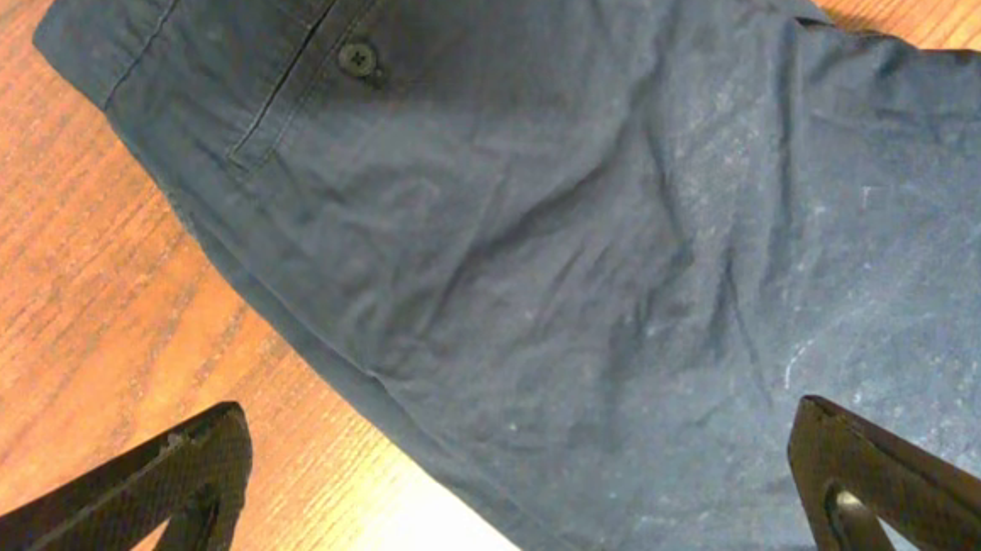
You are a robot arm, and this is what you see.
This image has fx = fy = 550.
Fingers closer to the dark button at (356, 58) or the cloth at (622, 229)? The cloth
